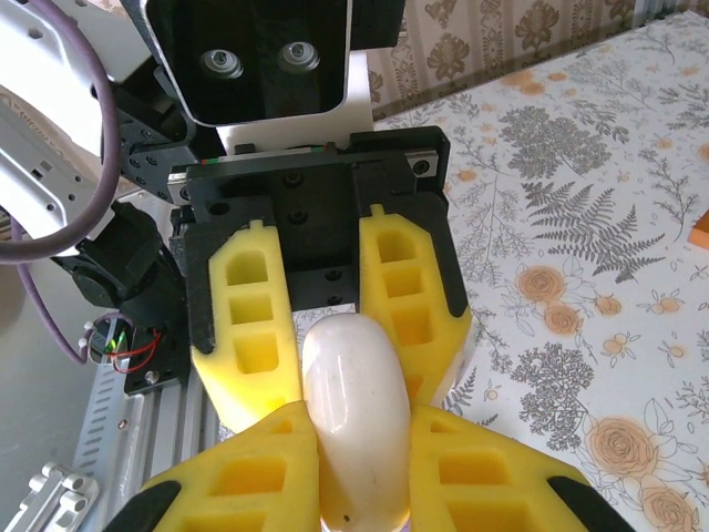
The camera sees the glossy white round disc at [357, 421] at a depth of 76 millimetres.
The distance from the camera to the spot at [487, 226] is 456 millimetres.
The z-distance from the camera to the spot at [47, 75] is 226 millimetres.
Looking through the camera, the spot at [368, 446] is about 76 millimetres away.
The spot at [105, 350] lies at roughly 471 millimetres from the camera.
